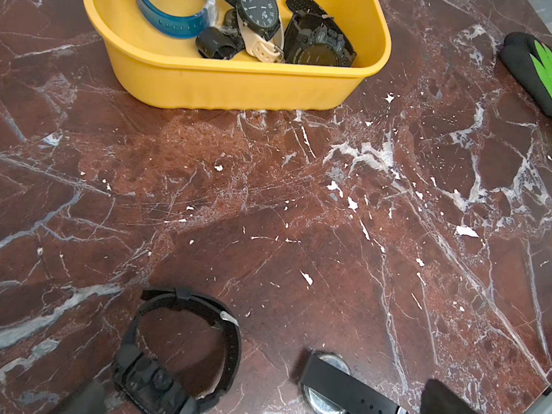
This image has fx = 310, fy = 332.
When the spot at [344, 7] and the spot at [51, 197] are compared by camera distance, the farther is the spot at [344, 7].
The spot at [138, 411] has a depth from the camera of 18.8 centimeters.
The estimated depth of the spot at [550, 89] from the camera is 44.8 centimeters.
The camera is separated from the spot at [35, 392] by 17.5 centimeters.
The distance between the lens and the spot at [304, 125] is 31.1 centimeters.
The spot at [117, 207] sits 22.7 centimeters from the camera.
